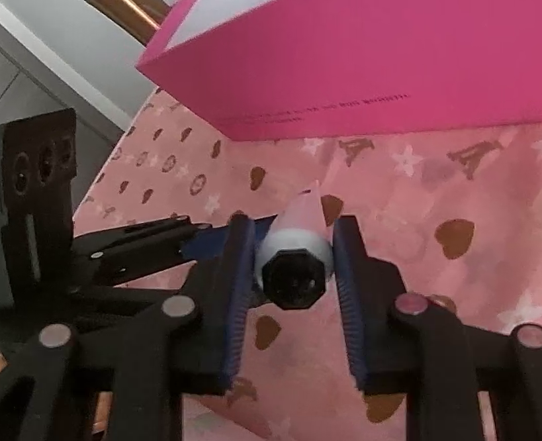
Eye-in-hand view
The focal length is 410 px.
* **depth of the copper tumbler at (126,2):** 46.9 cm
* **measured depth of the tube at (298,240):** 11.6 cm
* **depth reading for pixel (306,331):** 20.0 cm
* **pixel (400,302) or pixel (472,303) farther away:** pixel (472,303)
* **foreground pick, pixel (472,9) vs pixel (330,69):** pixel (472,9)
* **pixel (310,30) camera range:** 16.4 cm
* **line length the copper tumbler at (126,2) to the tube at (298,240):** 50.2 cm
